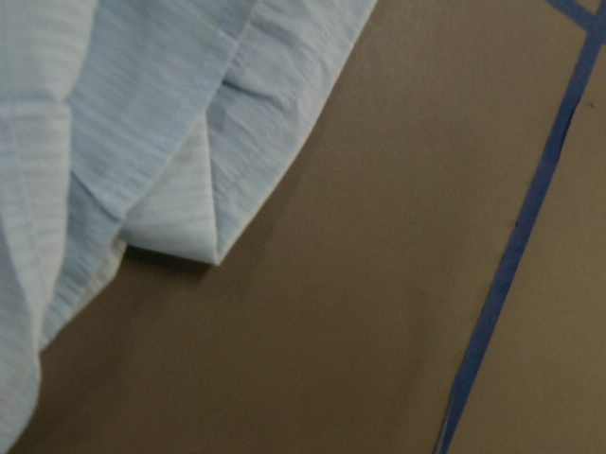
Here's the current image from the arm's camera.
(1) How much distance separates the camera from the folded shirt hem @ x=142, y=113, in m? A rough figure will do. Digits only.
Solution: 0.16
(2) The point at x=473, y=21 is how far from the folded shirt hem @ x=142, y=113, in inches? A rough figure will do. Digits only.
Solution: 6
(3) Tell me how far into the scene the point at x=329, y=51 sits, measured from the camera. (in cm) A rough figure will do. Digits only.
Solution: 18
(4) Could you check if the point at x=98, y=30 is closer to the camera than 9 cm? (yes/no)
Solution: no
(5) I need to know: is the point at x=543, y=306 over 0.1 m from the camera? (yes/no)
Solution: yes
